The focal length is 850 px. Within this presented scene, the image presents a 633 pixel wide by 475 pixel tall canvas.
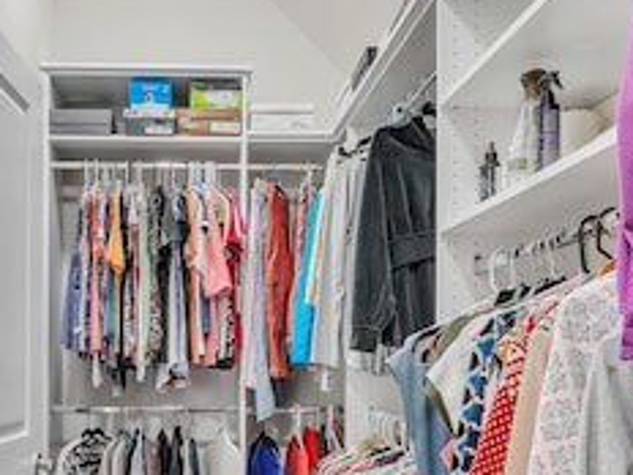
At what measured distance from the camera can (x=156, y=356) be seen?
3072 millimetres

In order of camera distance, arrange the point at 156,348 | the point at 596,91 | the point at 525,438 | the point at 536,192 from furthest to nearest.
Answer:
the point at 156,348 > the point at 596,91 > the point at 536,192 > the point at 525,438

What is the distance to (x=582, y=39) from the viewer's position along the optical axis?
5.36ft

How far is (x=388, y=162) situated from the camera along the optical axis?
2.32 m

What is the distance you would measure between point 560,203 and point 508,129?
0.43 m

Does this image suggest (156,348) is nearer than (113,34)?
Yes

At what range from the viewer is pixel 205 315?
10.1 feet

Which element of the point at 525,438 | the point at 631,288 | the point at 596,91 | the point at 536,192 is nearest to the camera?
the point at 631,288

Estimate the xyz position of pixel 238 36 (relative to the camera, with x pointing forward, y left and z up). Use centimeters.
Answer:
(387, 36, 85)

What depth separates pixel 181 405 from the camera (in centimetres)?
333

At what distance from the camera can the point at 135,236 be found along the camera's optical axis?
3075 mm

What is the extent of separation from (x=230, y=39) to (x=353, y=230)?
1.71 m

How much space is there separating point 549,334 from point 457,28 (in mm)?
986

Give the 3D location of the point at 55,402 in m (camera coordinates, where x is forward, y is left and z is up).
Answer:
(3.22, 1.04, -0.65)

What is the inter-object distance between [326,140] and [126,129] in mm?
749

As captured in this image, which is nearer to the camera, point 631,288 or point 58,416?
point 631,288

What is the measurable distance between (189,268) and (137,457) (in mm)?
713

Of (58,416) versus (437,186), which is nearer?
(437,186)

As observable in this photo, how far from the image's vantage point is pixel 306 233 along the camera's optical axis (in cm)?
307

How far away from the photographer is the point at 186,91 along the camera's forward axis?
3.39 m

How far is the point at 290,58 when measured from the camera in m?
3.88

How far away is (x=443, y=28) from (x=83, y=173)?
1893mm

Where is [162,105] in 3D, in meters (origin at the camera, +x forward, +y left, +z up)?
(3.25, 0.59, 0.48)
